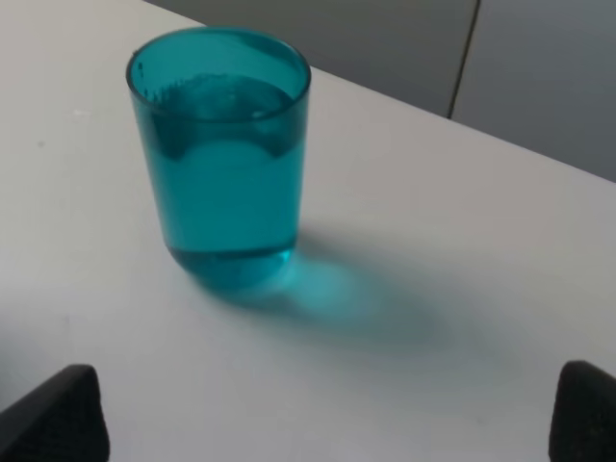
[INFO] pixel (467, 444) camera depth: 0.25 m
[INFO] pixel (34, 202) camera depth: 0.32 m
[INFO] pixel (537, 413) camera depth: 0.26 m
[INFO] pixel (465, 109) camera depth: 0.54 m
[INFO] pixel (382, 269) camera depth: 0.31 m
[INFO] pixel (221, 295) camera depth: 0.29 m
